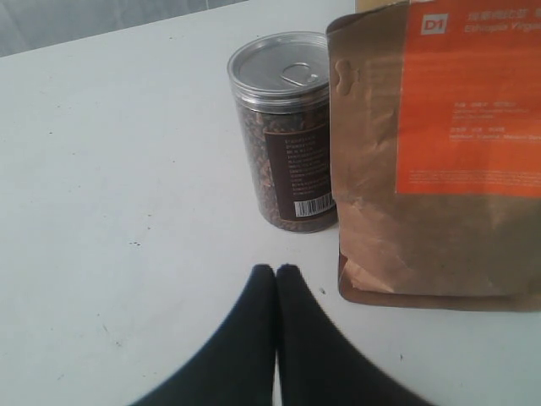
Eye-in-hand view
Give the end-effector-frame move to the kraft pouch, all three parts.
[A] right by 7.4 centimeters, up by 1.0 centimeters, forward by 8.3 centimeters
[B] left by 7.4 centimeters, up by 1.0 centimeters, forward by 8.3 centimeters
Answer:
[A] right by 7.4 centimeters, up by 1.0 centimeters, forward by 8.3 centimeters
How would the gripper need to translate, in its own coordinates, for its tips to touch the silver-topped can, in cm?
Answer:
Right by 0.7 centimeters, up by 1.9 centimeters, forward by 13.4 centimeters.
